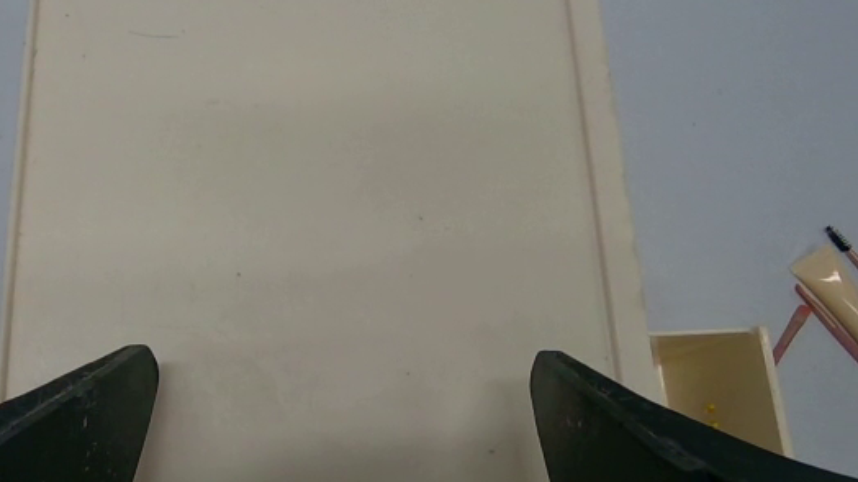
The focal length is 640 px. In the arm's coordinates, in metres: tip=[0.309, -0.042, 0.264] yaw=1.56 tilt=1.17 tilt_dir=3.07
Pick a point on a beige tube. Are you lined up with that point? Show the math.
Beige tube: pixel (822, 271)
Where the gripper would land, going straight down: (335, 372)
Offset right in the picture ≈ 0.365 m
Offset up in the picture ≈ 0.113 m
Picture right, in the arm's axes = (cos(yaw), sin(yaw)) = (cos(1.56), sin(1.56)) = (0.011, 1.000)
Picture up, in the arm's axes = (-sin(yaw), cos(yaw)) = (-1.000, 0.011)
Move = offset right × picture right + offset up × picture up = 0.365 × (0.011, 1.000) + 0.113 × (-1.000, 0.011) = (-0.109, 0.366) m
New position = tip + move = (0.309, -0.042) + (-0.109, 0.366) = (0.200, 0.324) m
Distance to move = √((-0.109)² + 0.366²) = 0.382 m
Lined up (within 0.02 m)? 0.382 ≥ 0.02, so no
